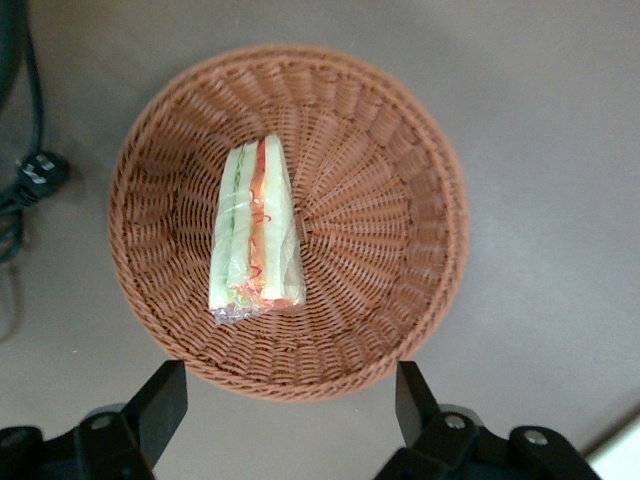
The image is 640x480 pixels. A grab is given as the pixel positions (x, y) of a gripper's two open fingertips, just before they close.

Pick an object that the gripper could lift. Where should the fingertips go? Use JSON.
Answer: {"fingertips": [[195, 271], [308, 252]]}

